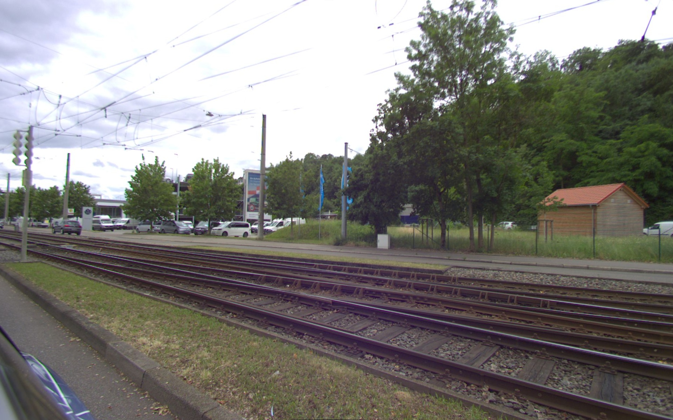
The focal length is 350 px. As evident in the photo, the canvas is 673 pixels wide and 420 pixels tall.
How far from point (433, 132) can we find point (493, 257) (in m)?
7.60

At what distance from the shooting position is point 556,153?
159 ft

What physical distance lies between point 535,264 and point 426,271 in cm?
812

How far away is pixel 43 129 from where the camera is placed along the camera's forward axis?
1712 cm

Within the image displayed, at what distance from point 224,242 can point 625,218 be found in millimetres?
34469

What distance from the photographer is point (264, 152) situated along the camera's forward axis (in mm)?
31940

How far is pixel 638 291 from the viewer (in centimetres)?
864

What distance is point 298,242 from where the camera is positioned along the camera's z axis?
30.3 m

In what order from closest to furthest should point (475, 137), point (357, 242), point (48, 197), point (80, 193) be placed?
point (475, 137) → point (357, 242) → point (80, 193) → point (48, 197)

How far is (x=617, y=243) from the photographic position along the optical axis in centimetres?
1956

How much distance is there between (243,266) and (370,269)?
4612 millimetres

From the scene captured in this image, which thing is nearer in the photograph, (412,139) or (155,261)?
(155,261)

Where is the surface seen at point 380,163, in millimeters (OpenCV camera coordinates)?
(2954, -2626, 21089)

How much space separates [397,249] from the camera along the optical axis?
23600mm

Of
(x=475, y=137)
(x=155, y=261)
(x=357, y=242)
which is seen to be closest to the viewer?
(x=155, y=261)

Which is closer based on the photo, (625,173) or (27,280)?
(27,280)

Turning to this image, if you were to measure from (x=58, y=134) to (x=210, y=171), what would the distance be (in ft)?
64.7

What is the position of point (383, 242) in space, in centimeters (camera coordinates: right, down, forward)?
(357, 221, 2370)

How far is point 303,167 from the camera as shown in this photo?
3200 centimetres

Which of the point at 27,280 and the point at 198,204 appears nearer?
the point at 27,280

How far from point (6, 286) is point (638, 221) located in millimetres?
40335

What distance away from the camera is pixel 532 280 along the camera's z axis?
1010 centimetres

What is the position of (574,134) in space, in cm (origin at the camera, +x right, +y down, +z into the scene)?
(3449, -1024, 4956)
